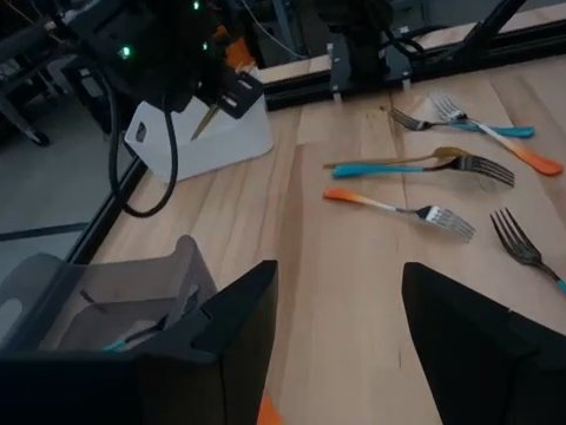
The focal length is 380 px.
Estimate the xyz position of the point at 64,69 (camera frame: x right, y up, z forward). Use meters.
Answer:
(-1.486, 0.978, 2.714)

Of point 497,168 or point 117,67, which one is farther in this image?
point 497,168

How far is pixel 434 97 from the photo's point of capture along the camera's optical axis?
526 millimetres

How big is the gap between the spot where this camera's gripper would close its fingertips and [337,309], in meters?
0.236

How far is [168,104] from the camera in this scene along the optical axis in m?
0.421

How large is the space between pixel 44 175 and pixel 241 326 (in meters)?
3.178

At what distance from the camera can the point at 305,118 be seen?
592 mm

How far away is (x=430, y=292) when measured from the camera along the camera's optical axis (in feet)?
0.276

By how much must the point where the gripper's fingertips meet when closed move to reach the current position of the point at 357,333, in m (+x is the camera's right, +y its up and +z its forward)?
(0.044, -0.080, 0.203)

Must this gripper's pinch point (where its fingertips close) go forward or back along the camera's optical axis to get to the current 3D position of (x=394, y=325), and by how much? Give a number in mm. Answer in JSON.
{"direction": "forward", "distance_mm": 197}

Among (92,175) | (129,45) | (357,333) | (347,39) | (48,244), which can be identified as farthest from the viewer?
(92,175)

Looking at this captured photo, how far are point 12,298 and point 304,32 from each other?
317.3 cm

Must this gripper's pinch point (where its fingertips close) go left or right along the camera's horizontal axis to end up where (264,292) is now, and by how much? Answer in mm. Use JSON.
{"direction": "left", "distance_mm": 23}

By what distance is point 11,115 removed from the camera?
3103 millimetres

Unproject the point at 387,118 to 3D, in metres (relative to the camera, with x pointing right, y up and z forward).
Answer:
(0.147, 0.132, 0.528)

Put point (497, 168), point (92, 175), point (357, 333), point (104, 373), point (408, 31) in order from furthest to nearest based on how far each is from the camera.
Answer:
point (92, 175)
point (408, 31)
point (497, 168)
point (357, 333)
point (104, 373)

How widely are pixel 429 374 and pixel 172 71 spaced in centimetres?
39.6

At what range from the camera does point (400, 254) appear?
0.354 m

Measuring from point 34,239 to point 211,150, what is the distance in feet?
6.923

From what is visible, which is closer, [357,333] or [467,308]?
[467,308]

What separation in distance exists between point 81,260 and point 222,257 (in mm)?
188

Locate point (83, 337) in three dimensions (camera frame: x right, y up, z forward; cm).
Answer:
(-20.1, -12.6, 39.9)

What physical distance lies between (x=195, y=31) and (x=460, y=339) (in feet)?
1.333

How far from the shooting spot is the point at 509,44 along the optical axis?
0.547 meters

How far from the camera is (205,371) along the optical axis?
5.3 cm

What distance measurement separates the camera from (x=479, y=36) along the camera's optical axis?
523 millimetres

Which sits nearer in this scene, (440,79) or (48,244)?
(440,79)
